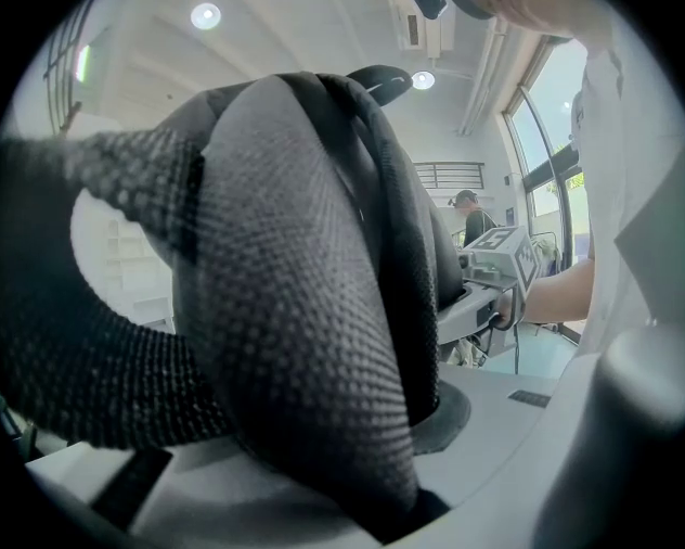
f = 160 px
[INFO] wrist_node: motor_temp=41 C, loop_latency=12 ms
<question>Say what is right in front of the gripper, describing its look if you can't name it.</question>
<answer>a black mesh fabric item</answer>
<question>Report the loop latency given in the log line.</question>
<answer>12 ms</answer>
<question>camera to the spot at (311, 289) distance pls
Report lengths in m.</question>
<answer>Close to 0.04 m.</answer>
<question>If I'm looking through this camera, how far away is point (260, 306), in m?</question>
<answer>That's 0.03 m.</answer>
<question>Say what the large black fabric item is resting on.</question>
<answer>a pale, flat tabletop</answer>
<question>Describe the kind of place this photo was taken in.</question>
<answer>a bright indoor room with large windows</answer>
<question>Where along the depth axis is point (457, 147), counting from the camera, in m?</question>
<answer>It's about 2.93 m away.</answer>
